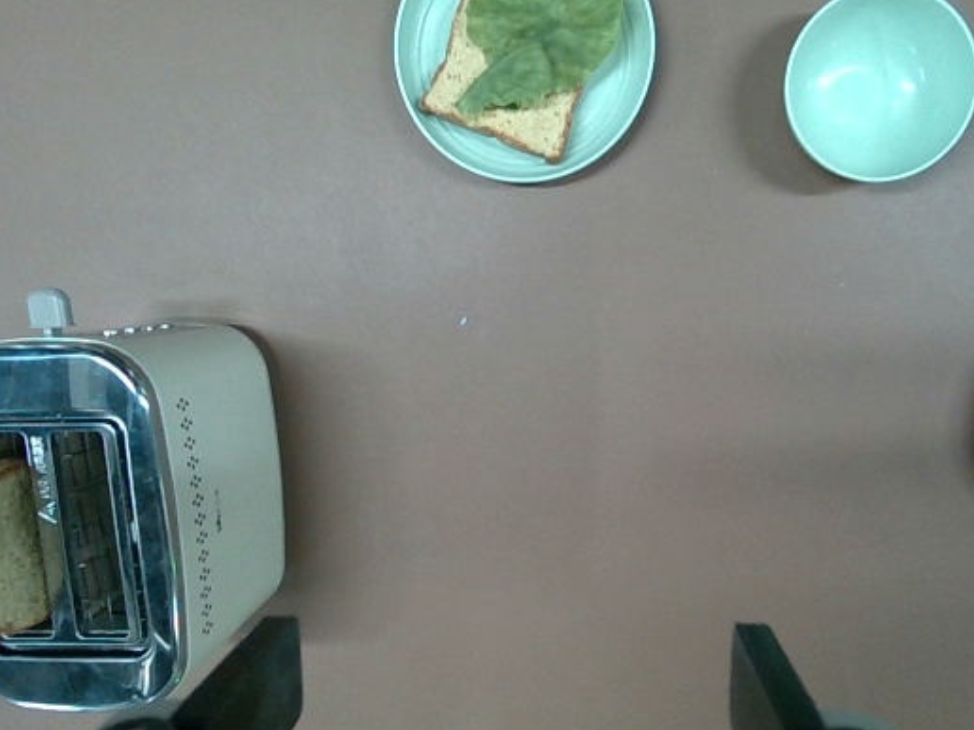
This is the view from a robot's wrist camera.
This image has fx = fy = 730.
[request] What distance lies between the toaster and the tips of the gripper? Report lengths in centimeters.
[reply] ~38.6 cm.
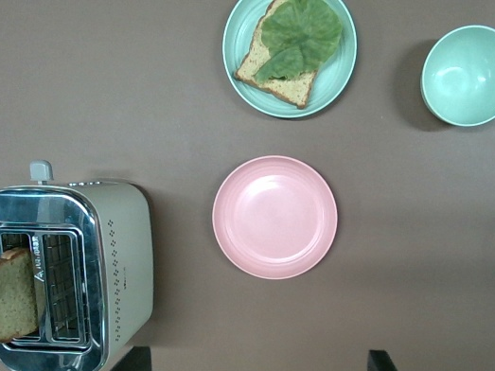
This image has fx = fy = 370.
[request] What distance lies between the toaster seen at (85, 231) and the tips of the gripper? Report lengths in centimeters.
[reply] ~36.4 cm.
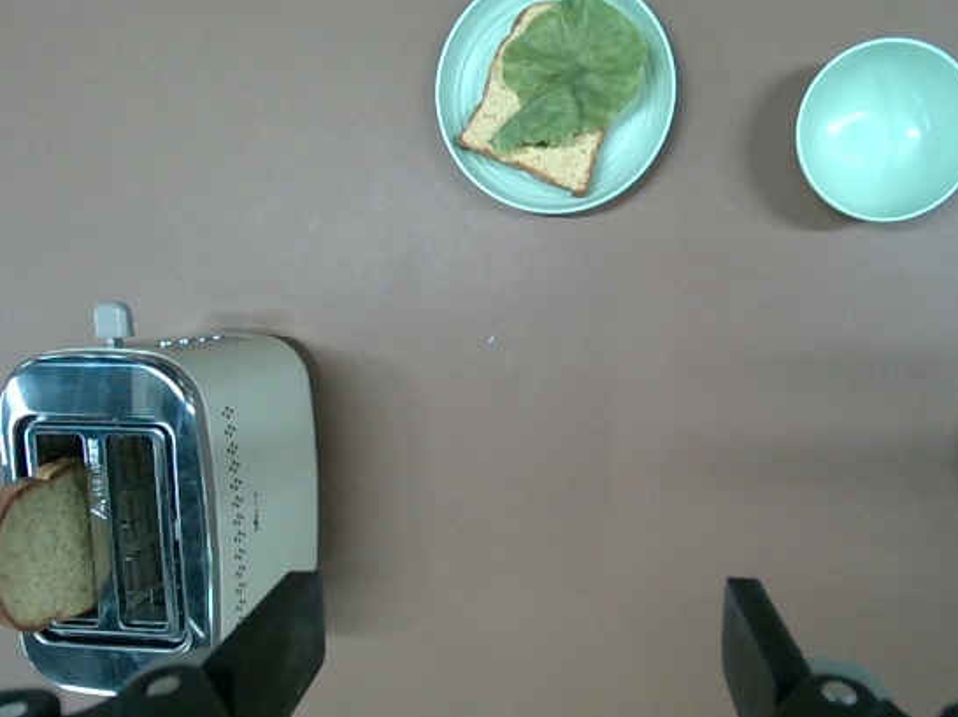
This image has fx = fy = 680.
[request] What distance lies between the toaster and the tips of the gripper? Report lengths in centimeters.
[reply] ~37.9 cm.
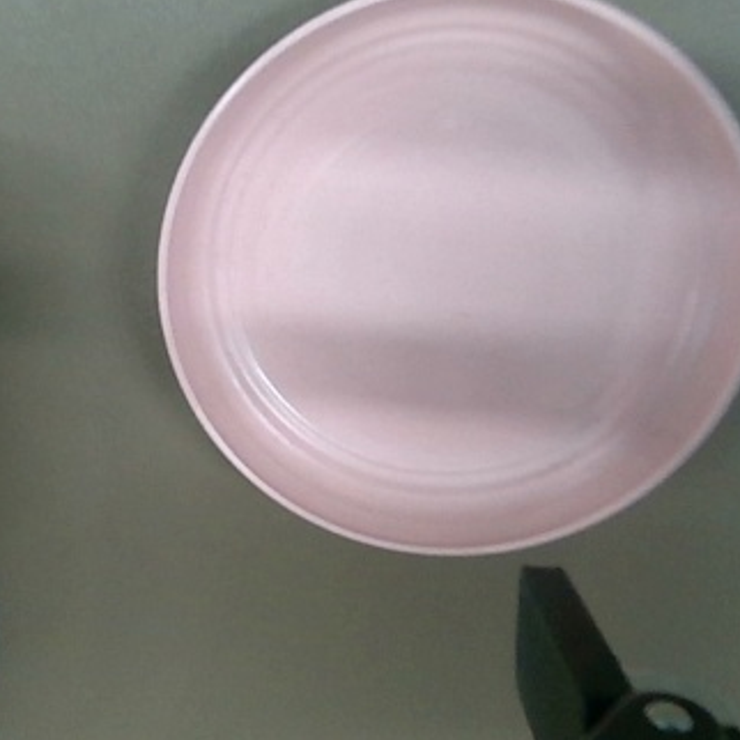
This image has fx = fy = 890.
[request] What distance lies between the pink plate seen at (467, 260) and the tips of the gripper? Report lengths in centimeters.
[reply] ~17.6 cm.
